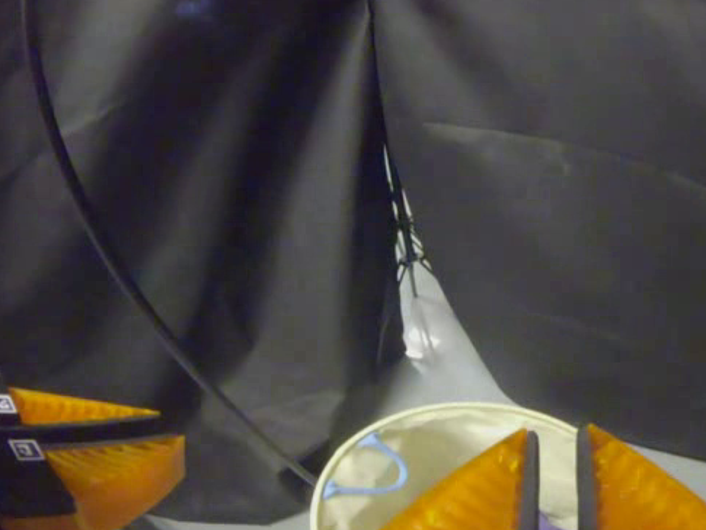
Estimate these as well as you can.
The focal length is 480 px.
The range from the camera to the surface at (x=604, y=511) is 7.9 centimetres.
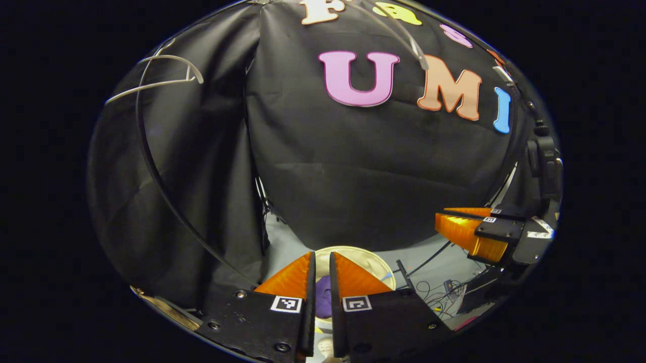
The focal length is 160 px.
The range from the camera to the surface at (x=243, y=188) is 65.1 centimetres.
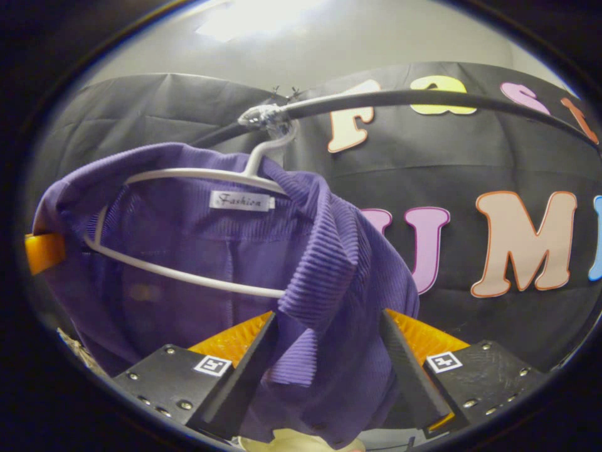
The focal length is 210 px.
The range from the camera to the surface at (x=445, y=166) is 41.3 centimetres.
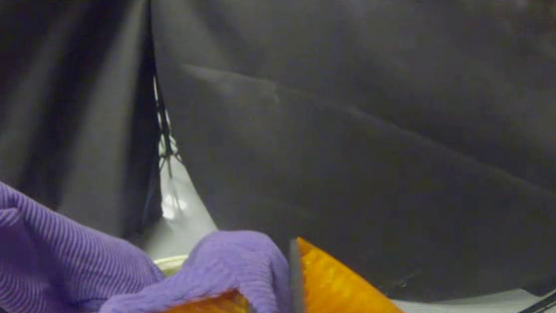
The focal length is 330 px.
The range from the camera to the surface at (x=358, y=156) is 60.0 centimetres.
